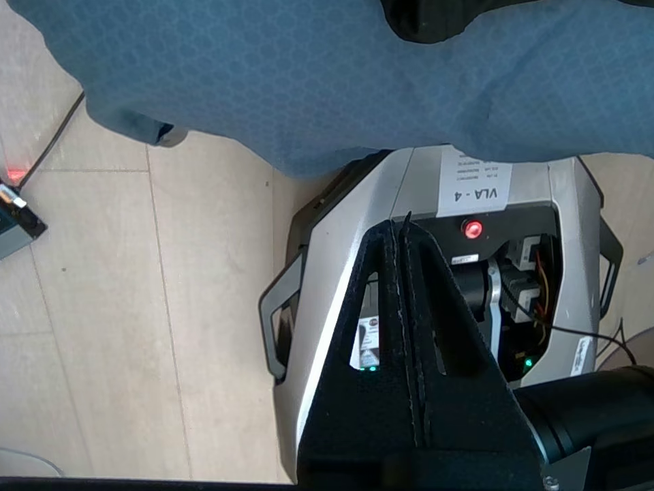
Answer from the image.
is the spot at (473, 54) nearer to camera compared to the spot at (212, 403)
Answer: Yes.
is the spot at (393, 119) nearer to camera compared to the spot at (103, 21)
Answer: No.
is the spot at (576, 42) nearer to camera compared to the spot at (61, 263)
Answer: Yes.
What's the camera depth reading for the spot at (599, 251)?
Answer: 667 mm.
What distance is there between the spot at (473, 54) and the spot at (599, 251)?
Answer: 609 mm.
